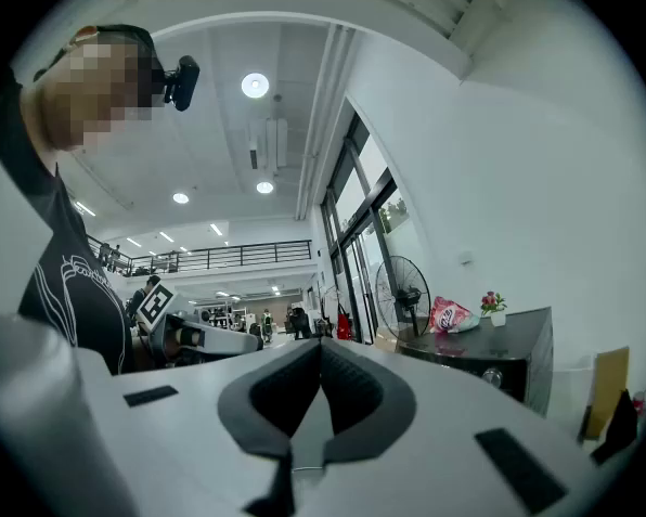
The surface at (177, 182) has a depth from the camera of 330 cm.
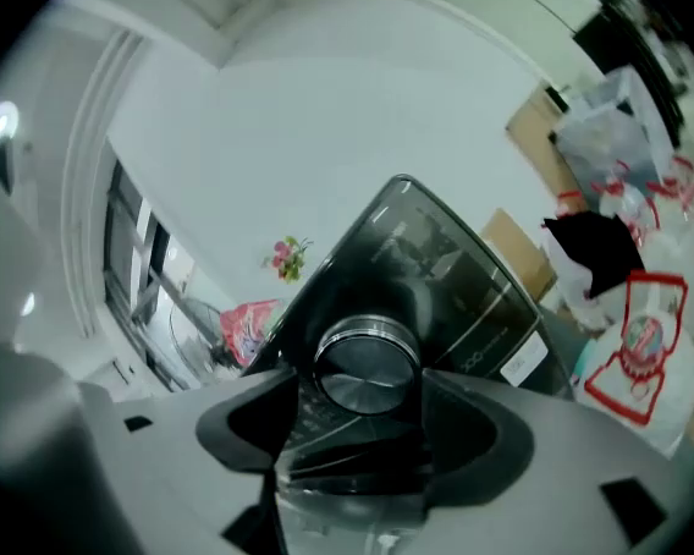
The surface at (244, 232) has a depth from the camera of 97 cm.
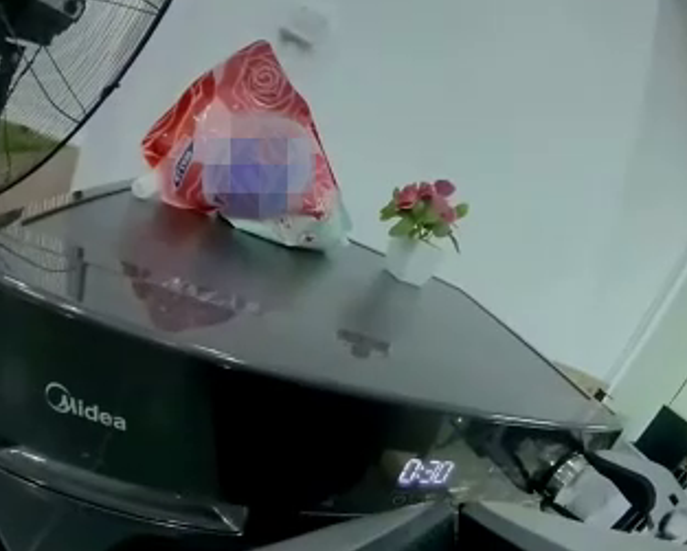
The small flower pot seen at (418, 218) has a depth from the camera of 45 cm.
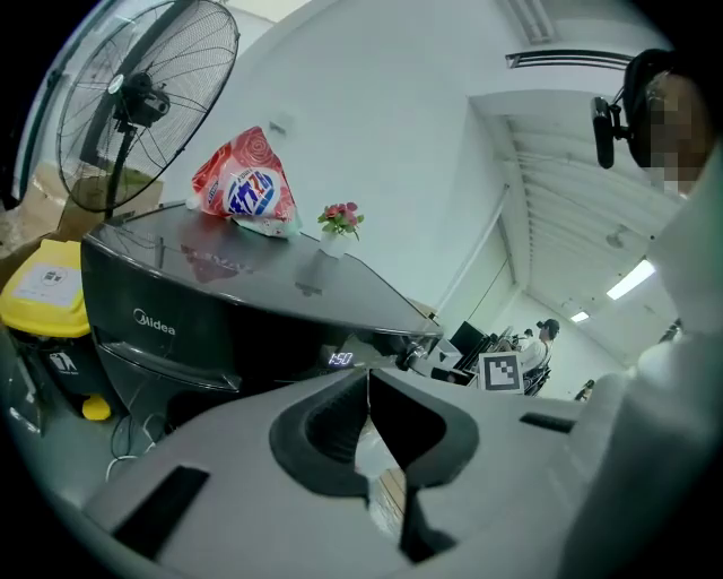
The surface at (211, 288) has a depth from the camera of 11 cm.
